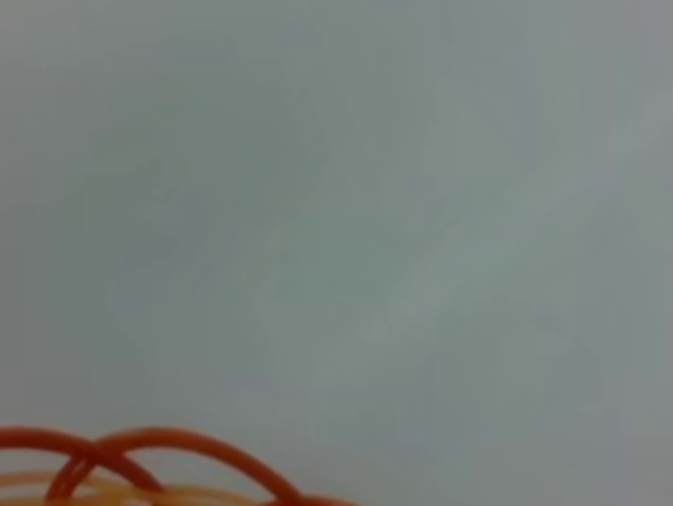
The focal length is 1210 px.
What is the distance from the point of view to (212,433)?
0.848 ft

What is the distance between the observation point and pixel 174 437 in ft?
0.841

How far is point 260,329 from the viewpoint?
0.276 metres

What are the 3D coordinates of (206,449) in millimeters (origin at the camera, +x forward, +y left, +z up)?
(255, 28, -42)

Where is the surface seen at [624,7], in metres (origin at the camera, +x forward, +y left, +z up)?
(0.356, -0.083, 0.071)

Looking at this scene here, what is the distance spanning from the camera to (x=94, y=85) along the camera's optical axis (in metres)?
0.315

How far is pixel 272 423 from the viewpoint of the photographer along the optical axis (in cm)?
26.2

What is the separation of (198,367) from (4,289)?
0.160 ft

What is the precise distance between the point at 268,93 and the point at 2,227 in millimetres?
80

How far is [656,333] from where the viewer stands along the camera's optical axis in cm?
28.8

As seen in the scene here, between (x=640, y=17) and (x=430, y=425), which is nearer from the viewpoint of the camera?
(x=430, y=425)

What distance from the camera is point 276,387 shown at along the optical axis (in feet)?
0.877

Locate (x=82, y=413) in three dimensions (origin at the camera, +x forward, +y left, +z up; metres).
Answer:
(0.258, 0.055, -0.034)

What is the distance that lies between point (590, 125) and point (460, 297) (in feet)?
0.231

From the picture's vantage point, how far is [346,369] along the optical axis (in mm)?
272

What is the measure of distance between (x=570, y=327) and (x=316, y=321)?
6.0 cm

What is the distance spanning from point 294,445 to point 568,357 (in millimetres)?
68

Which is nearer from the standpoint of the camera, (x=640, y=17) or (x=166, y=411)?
(x=166, y=411)

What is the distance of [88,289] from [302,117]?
7.6 cm

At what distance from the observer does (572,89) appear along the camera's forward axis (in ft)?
1.095
